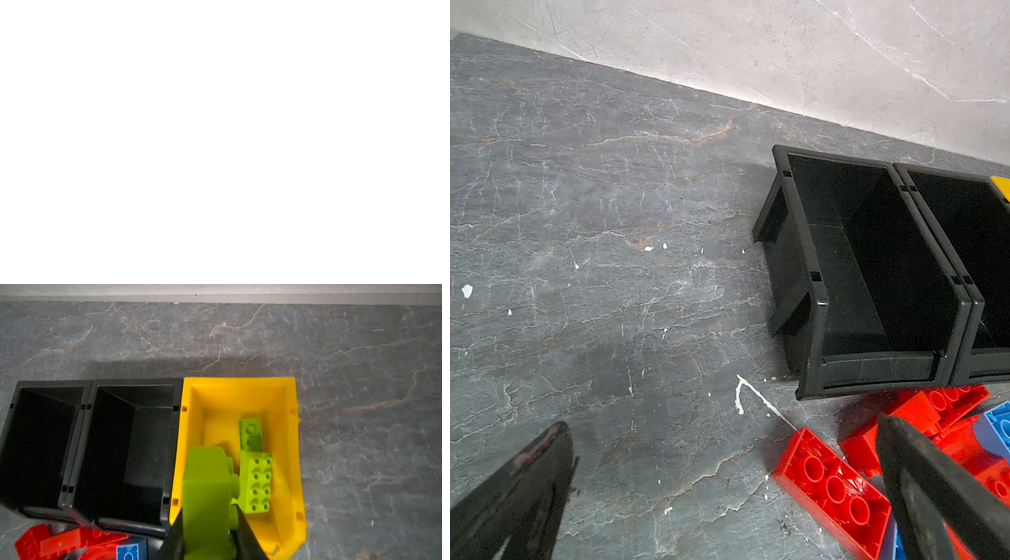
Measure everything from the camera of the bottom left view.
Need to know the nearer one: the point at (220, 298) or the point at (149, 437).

the point at (149, 437)

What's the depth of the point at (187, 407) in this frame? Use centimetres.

17.0 centimeters

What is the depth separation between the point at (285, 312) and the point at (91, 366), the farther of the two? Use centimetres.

4.0 centimeters

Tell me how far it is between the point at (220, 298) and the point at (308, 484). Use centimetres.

33.7 centimeters

